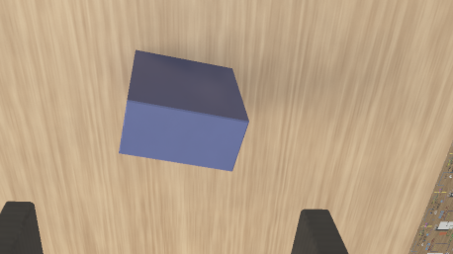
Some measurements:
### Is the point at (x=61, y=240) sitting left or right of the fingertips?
Left.

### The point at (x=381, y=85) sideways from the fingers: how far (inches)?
6.3 in right.

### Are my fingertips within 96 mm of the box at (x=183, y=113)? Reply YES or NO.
NO.

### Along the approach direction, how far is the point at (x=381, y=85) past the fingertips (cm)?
Roughly 20.7 cm.

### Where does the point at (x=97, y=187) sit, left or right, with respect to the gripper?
Left.

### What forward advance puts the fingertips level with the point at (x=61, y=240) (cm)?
Roughly 20.6 cm.

